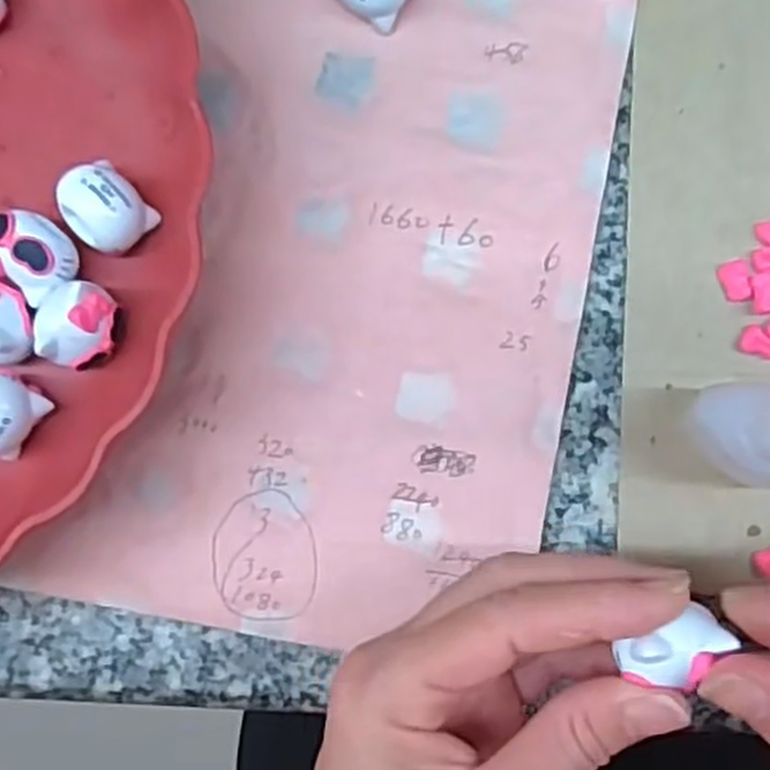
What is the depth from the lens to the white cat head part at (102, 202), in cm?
27.5
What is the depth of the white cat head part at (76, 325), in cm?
27.6
